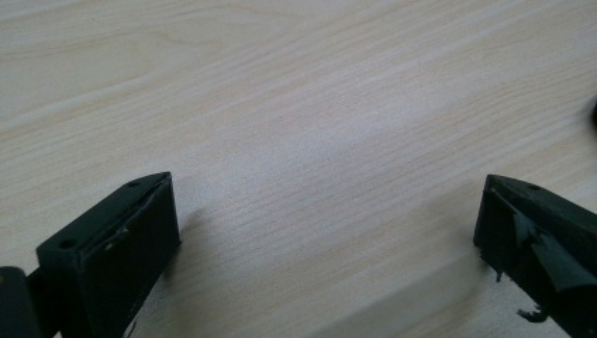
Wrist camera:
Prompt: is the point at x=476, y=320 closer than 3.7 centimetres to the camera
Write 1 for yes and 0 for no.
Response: 0

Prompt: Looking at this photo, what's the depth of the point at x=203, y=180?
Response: About 10.7 centimetres.

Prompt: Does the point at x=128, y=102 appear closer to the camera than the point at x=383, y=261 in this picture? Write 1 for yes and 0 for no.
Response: 0

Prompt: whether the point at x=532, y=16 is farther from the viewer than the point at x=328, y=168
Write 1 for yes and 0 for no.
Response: 1

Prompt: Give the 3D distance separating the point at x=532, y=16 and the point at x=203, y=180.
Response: About 16.7 centimetres.

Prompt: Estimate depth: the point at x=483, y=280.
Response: About 9.3 centimetres.

